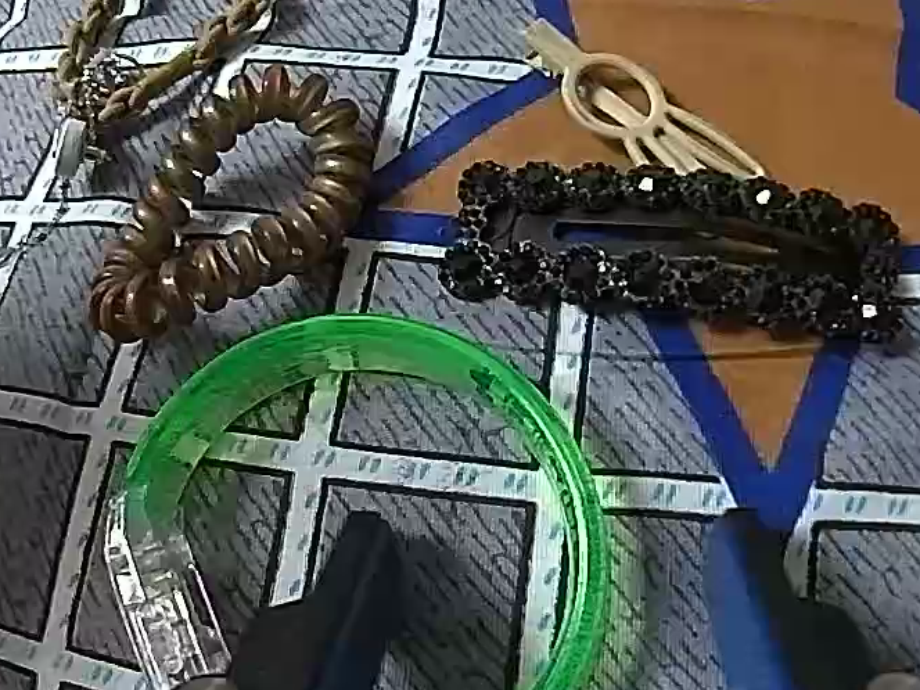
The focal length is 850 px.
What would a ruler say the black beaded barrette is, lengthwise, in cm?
7.9
